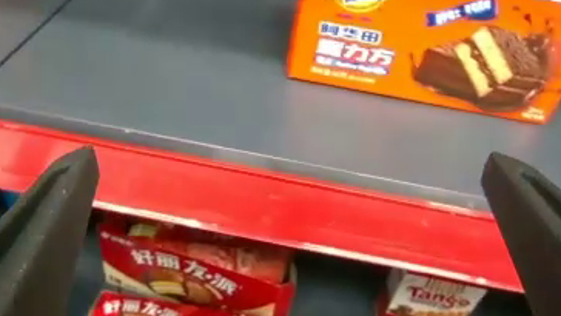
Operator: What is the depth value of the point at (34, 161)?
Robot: About 278 millimetres
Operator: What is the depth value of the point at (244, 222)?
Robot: About 280 millimetres
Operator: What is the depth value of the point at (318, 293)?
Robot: About 685 millimetres
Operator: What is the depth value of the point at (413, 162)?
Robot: About 289 millimetres
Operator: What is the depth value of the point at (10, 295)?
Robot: About 77 millimetres
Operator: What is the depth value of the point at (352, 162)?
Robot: About 281 millimetres
